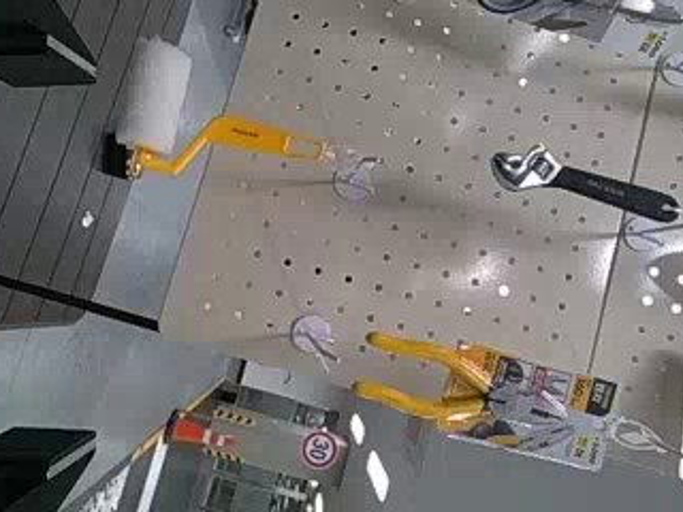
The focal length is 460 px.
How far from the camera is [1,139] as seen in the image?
20.58 inches

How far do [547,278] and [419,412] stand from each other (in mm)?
197

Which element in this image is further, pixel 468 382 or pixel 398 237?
pixel 398 237

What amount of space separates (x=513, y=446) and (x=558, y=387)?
5.7cm

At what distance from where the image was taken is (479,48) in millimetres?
456

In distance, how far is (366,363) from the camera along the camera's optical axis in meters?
0.421

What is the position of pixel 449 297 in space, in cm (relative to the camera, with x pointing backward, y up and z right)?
(-43.3, -3.9, 9.9)

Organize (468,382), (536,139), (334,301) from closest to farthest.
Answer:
(468,382) → (334,301) → (536,139)

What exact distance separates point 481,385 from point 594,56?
35.2 cm

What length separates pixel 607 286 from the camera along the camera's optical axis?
0.446 meters

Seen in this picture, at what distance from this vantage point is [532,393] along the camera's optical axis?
347 mm

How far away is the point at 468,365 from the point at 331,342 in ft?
0.424

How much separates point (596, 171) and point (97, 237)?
77.4cm

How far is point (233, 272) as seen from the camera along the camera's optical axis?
418 mm

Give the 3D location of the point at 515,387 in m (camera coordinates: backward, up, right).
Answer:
(-0.345, -0.098, 0.129)

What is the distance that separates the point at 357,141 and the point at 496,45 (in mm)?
170

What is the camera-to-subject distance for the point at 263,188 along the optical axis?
42.7 centimetres

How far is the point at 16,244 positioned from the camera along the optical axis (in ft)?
1.961

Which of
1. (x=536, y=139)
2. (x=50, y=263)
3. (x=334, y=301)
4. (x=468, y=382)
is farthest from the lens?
(x=50, y=263)

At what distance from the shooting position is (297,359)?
0.416 metres

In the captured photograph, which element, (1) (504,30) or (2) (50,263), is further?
(2) (50,263)

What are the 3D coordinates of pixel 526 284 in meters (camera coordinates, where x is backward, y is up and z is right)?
(-0.440, -0.027, 0.173)
